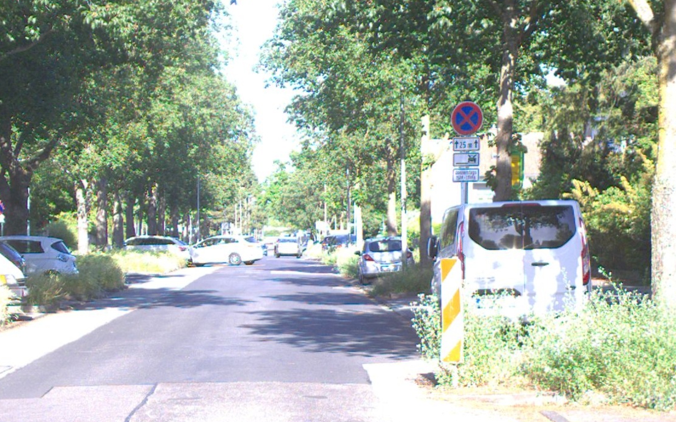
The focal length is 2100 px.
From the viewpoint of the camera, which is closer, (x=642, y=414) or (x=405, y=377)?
(x=642, y=414)

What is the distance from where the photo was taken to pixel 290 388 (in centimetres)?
2107

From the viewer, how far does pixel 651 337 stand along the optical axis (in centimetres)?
1897

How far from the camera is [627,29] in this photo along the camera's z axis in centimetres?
3562

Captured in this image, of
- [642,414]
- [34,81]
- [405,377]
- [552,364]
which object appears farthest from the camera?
[34,81]

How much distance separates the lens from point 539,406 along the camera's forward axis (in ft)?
63.8

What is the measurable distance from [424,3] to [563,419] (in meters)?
21.0

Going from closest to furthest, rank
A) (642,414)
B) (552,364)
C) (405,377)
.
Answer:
(642,414), (552,364), (405,377)

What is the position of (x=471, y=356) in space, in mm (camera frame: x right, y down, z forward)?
(1302, 1413, 20484)

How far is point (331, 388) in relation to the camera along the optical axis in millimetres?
21134

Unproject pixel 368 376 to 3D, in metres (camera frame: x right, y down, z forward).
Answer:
(0.32, 1.76, 22.44)

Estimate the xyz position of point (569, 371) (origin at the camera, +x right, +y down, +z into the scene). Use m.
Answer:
(2.11, 1.45, 19.16)

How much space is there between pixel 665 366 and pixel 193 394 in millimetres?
4670

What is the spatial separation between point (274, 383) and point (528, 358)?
8.54ft

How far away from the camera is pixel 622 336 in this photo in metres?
18.7

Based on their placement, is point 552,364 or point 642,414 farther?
point 552,364

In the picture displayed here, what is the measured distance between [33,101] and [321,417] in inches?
1322

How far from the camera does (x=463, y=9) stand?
35.3 metres

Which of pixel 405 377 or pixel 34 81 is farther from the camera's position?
pixel 34 81

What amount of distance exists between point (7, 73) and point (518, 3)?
1380 centimetres

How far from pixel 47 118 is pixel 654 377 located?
1507 inches

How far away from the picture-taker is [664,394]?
18.4 m

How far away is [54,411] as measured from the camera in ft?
60.4
